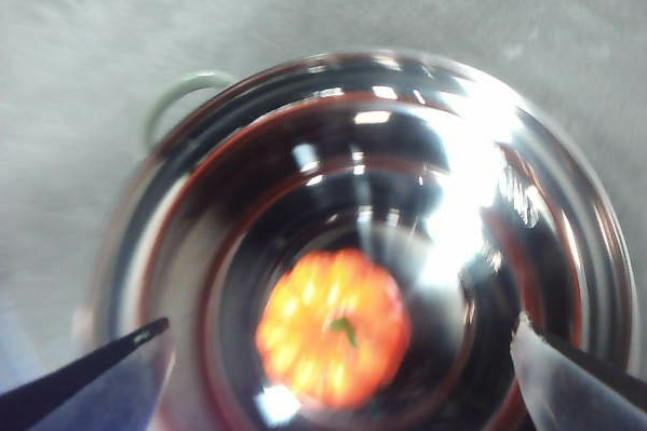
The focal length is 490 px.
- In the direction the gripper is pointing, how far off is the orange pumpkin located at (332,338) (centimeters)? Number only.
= 8.4
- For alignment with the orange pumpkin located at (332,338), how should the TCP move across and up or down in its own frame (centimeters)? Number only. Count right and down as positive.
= -0.6, 5.7
